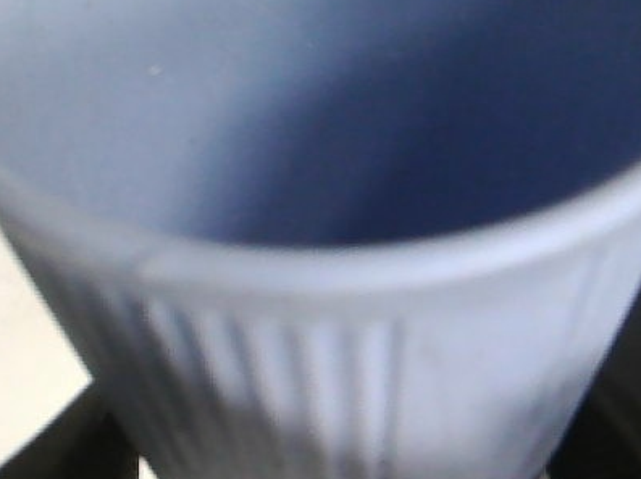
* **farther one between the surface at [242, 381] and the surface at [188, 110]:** The surface at [188, 110]
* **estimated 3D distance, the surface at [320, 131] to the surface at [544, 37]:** 1.6 inches
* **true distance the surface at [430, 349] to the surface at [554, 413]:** 1.2 inches
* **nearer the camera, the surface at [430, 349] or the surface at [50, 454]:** The surface at [430, 349]
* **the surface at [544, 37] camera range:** 4.2 inches
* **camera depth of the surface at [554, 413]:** 3.5 inches
